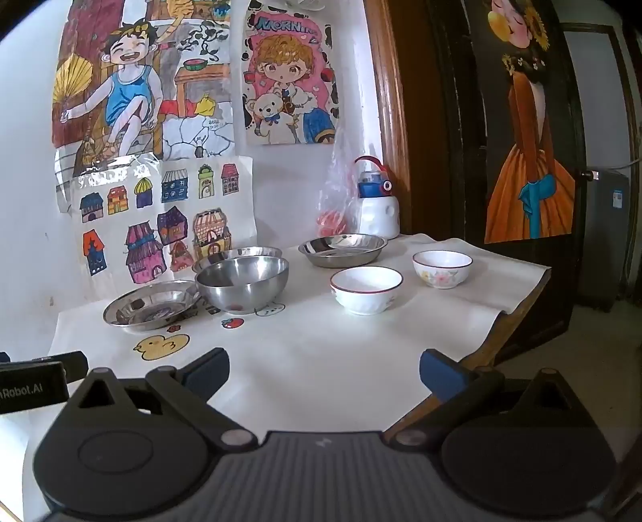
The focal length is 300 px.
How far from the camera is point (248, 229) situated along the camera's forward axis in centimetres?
63.0

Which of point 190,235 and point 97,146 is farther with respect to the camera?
point 190,235

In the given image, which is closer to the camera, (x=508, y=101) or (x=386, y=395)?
(x=386, y=395)

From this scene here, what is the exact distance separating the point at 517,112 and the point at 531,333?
105.9cm

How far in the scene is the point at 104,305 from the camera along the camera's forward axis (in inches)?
16.96

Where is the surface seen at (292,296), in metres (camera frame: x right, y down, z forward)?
(-0.050, 0.028, 0.468)

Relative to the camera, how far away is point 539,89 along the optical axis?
847 millimetres

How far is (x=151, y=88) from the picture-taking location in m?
0.381

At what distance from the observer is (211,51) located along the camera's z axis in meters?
0.429

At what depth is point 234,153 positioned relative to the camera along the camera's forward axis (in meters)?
0.553

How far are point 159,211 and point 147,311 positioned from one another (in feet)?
0.628

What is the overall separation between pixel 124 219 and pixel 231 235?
23.3cm

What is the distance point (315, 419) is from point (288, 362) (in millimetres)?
89

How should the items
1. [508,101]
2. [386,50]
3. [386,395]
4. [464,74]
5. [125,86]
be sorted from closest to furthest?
[386,395] → [125,86] → [386,50] → [464,74] → [508,101]

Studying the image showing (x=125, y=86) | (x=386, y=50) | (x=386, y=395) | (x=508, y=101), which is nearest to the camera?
(x=386, y=395)

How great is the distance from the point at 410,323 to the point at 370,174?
42.7cm

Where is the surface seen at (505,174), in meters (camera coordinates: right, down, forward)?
(0.706, -0.406, 0.951)

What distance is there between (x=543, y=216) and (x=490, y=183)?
0.438 metres

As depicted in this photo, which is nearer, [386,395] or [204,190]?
[386,395]

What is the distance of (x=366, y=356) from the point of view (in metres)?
0.333

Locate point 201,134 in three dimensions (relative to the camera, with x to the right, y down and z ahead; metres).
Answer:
(-0.235, -0.276, 0.487)

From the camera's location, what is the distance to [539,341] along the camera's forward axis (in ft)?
4.034

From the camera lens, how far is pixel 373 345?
35.0cm
